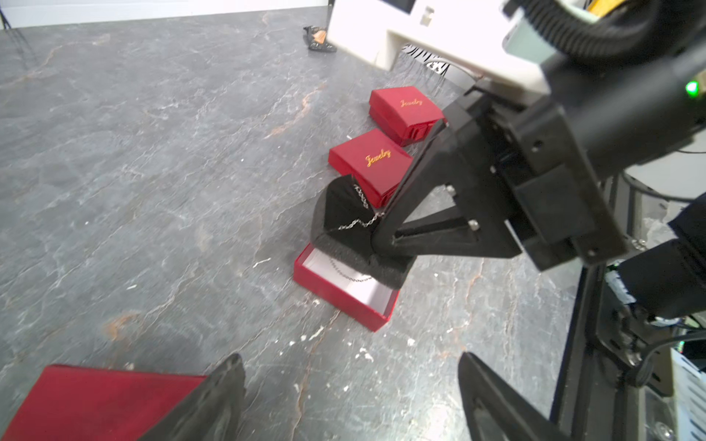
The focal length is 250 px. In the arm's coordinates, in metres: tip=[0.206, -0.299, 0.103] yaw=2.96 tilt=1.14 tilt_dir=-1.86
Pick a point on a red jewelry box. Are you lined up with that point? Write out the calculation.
Red jewelry box: pixel (371, 158)
Going straight down, the gripper lands at: (317, 391)
Error right in the picture ≈ 0.043 m
Error up in the picture ≈ 0.215 m
Picture right, in the arm's axes = (cos(yaw), sin(yaw)) = (cos(2.96), sin(2.96)) = (-0.984, 0.181)
Picture up, in the arm's axes = (-sin(yaw), cos(yaw)) = (-0.181, -0.984)
Move = error right × picture right + error up × picture up = 0.043 × (-0.984, 0.181) + 0.215 × (-0.181, -0.984) = (-0.081, -0.204) m
Target = tip + move = (0.206, -0.299) + (-0.081, -0.204) = (0.125, -0.503) m
Distance to move = √((-0.081)² + (-0.204)²) = 0.219 m
Lined up (within 0.02 m)? 0.219 ≥ 0.02, so no
